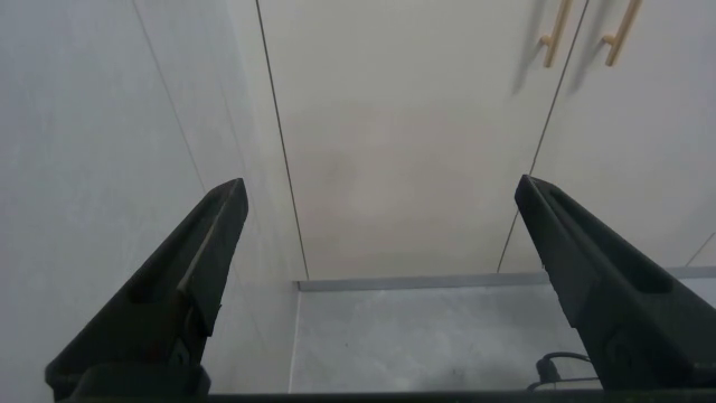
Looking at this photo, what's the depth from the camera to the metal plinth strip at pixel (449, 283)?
About 35 in.
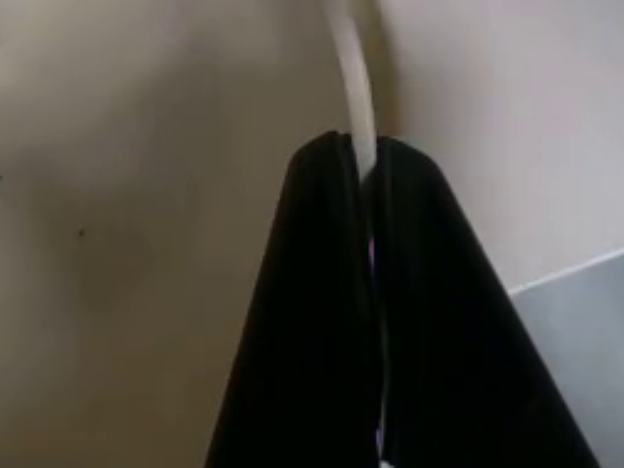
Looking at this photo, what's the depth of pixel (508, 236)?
About 8 in.
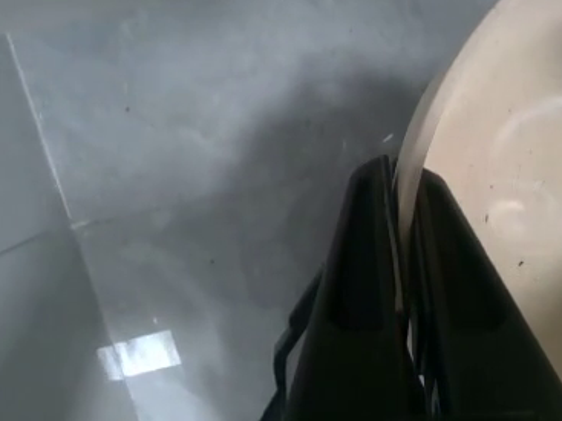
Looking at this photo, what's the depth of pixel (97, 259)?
About 27 in.
